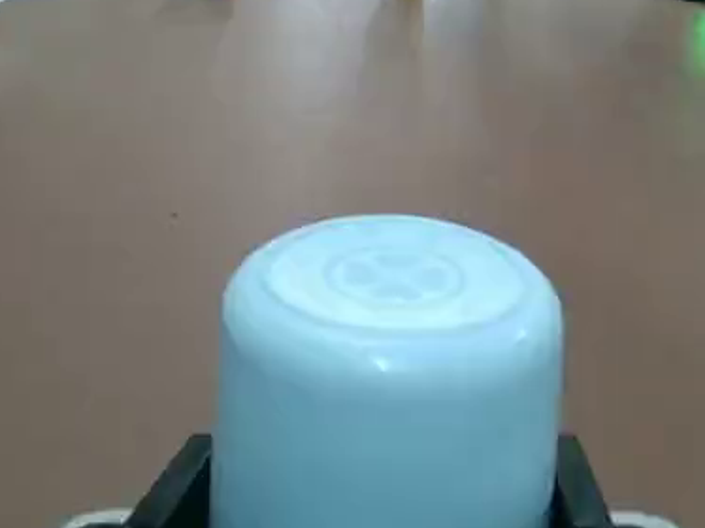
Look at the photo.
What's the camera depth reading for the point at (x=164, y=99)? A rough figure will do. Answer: It's about 0.65 m away.
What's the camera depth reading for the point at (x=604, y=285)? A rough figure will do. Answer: Its depth is about 0.42 m.
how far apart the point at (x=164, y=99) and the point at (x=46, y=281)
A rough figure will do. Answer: Estimated: 0.28 m.
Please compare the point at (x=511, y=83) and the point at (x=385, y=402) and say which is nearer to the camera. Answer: Closer: the point at (x=385, y=402)
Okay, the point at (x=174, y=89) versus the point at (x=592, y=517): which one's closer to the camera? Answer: The point at (x=592, y=517) is closer.
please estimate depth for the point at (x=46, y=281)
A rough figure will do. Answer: I'd say 0.42 m.
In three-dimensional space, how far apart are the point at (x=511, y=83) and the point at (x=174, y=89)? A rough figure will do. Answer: Roughly 0.32 m in a straight line.
